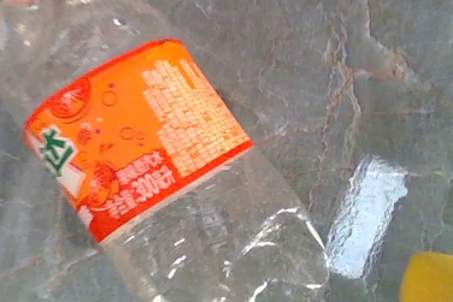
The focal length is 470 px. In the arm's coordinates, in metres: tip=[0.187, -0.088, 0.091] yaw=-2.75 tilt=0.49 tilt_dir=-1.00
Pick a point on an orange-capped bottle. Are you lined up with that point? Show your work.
Orange-capped bottle: pixel (139, 135)
Spot straight below the gripper: (178, 237)
Offset right in the image ≈ -0.011 m
Offset up in the image ≈ 0.026 m
Image right, in the arm's axes = (cos(yaw), sin(yaw)) = (cos(-2.75), sin(-2.75)) = (-0.924, -0.382)
Image up, in the arm's axes = (-sin(yaw), cos(yaw)) = (0.382, -0.924)
Move = offset right × image right + offset up × image up = -0.011 × (-0.924, -0.382) + 0.026 × (0.382, -0.924) = (0.020, -0.020) m
Target = tip + move = (0.187, -0.088) + (0.020, -0.020) = (0.207, -0.108) m
Distance to move = √(0.020² + (-0.020)²) = 0.028 m
Lined up (within 0.02 m)? 0.028 ≥ 0.02, so no
